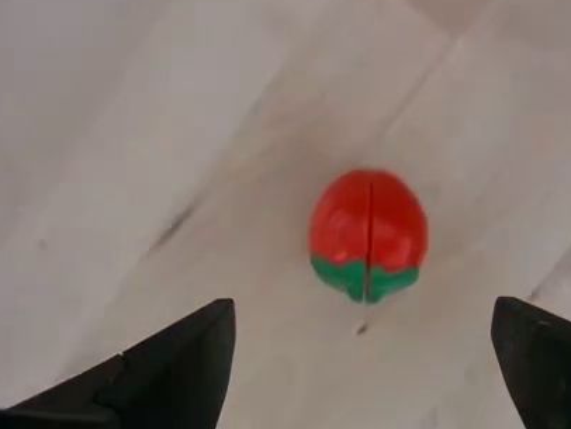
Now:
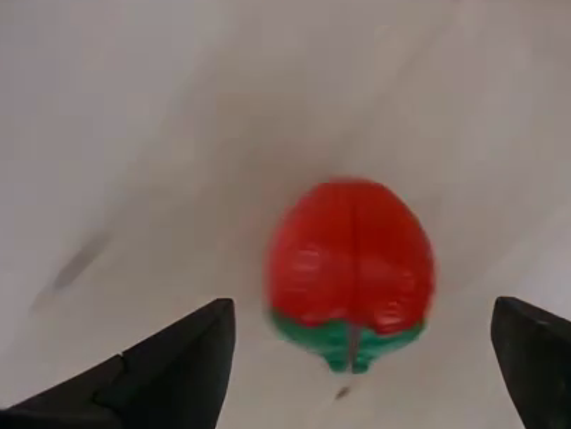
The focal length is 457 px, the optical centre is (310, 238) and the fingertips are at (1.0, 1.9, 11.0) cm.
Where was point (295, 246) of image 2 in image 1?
[330, 213]
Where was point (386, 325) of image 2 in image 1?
[391, 266]
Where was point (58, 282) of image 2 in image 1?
[167, 233]
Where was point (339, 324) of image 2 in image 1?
[358, 266]
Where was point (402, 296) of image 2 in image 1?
[404, 250]
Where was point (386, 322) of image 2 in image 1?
[391, 265]
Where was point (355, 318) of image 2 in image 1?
[368, 263]
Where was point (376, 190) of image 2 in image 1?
[388, 178]
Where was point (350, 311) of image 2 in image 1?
[366, 258]
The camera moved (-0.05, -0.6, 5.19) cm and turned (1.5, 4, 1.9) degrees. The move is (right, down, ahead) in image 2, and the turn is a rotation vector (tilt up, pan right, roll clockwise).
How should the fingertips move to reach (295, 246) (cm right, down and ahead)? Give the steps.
Match in image 1: (330, 213)
Lens distortion: small
With the camera's turn undone = (330, 213) rotated by (-1.5, -4, -1.9) degrees = (297, 225)
Parallax in y = 225 − 246 = -21 px
Pixels from centre = 225 − 238 = -13 px
Depth = (focal length × move down − pixels from centre × move ahead) / parallax = (457 × (-0.6) − (-13) × 5.19) / (-21) = (-274.2 − (-67.47)) / (-21) = -206.73 / (-21) = 9.8 cm
Right of the camera = (x − centre x) × depth / focal length = (295 − 310) × 9.8 / 457 = -0.3 cm
Down from the camera = (y − centre y) × depth / focal length = (246 − 238) × 9.8 / 457 = 0.2 cm
Offset = (right, down, depth) − fingertips = (-0.3, 0.2, 9.8) − (1.0, 1.9, 11.0) = (-1.3, -1.7, -1.2) cm
Between the fingers? no
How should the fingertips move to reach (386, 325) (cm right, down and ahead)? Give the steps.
Match in image 1: (391, 266)
Lens distortion: small
With the camera's turn undone = (391, 266) rotated by (-1.5, -4, -1.9) degrees = (360, 276)
Parallax in y = 276 − 325 = -49 px
Pixels from centre = 276 − 238 = 38 px
Depth = (focal length × move down − pixels from centre × move ahead) / parallax = (457 × (-0.6) − 38 × 5.19) / (-49) = (-274.2 − 197.22) / (-49) = -471.42 / (-49) = 9.6 cm
Right of the camera = (x − centre x) × depth / focal length = (386 − 310) × 9.6 / 457 = 1.6 cm
Down from the camera = (y − centre y) × depth / focal length = (325 − 238) × 9.6 / 457 = 1.8 cm
Offset = (right, down, depth) − fingertips = (1.6, 1.8, 9.6) − (1.0, 1.9, 11.0) = (0.6, -0.1, -1.4) cm
Between the fingers? yes
